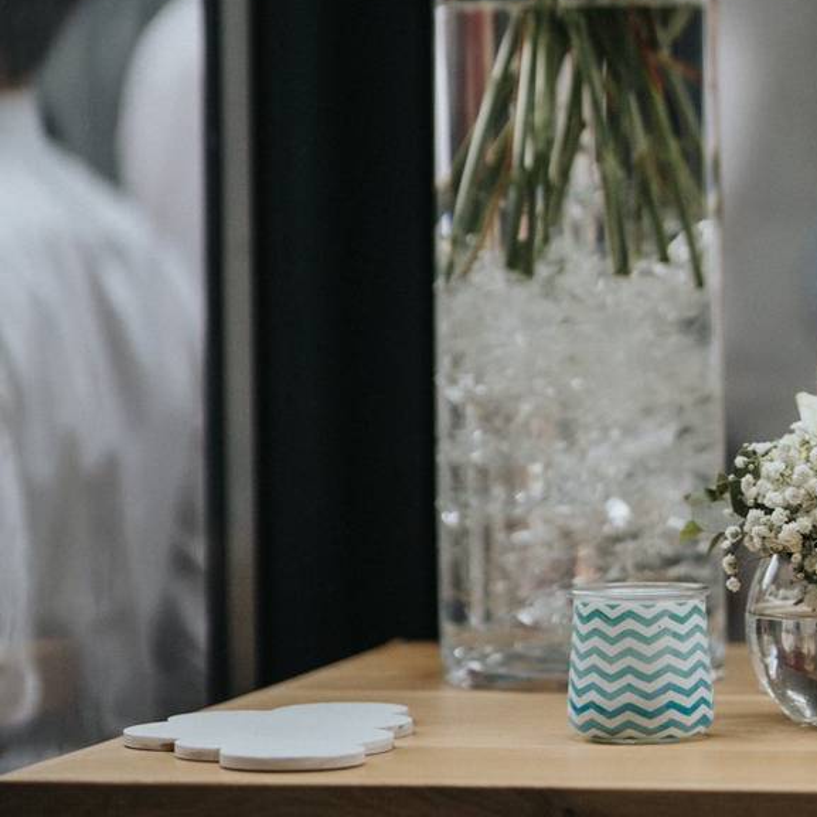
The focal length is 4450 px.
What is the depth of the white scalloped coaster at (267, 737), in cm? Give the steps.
Edge pixels: (124, 744), (411, 731)
Real span ≈ 14.4 cm
Apparent span = √((411 − 124)² + (744 − 731)²) = 287 px
Distance = focal length × real span / apparent span = 4450 × 14.4 / 287 = 223.3 cm
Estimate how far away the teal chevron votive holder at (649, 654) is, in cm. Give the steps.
Edge pixels: (640, 583), (640, 743)
Real span ≈ 8.0 cm
Apparent span = 743 − 583 = 160 px
Distance = focal length × real span / apparent span = 4450 × 8.0 / 160 = 222.5 cm
